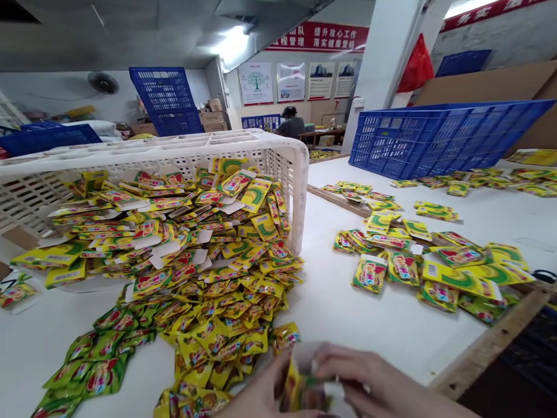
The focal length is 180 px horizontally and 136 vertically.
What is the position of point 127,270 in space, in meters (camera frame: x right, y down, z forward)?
(-0.418, 0.224, 0.459)

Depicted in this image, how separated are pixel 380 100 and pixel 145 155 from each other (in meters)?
1.935

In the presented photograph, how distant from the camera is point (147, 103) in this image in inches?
61.66

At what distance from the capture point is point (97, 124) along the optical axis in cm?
250.3

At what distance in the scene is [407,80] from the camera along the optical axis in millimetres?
1378

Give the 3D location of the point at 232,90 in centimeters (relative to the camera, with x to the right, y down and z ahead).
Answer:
(-99.4, -335.2, 376.5)

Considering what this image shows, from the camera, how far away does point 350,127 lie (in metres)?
1.828

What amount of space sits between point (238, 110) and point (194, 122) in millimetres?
3057

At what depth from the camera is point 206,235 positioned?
468 mm

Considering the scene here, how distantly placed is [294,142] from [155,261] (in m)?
0.457

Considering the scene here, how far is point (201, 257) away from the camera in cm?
46.4

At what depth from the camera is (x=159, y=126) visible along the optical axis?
1.824 m

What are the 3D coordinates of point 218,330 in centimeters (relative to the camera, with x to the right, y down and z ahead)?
(-11.5, 30.5, 33.5)

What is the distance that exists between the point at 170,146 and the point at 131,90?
581.2 centimetres

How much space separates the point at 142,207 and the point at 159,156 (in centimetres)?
24.7

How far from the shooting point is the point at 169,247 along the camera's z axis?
40.8cm

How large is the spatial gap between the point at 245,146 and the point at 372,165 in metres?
1.181

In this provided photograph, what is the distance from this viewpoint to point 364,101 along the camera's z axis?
64.95 inches
